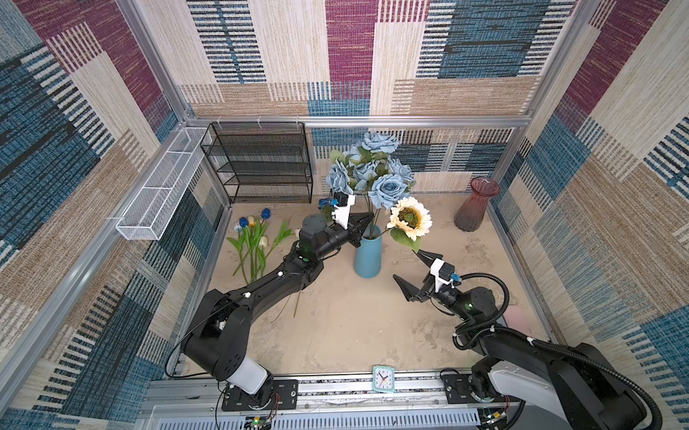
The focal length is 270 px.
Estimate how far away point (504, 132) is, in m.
1.057
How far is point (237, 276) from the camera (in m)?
0.984
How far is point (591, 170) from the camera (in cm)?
74.4
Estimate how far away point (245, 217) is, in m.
1.114
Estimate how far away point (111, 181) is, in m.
0.658
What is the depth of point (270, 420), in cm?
71.3
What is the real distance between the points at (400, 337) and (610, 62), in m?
0.926
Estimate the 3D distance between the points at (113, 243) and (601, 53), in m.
1.302
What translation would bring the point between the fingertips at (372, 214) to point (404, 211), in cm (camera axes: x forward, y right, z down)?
-15.6, 5.8, -0.2
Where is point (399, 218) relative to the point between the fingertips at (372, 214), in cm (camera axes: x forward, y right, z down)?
-16.2, 4.6, 1.4
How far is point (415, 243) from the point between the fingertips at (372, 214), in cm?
18.1
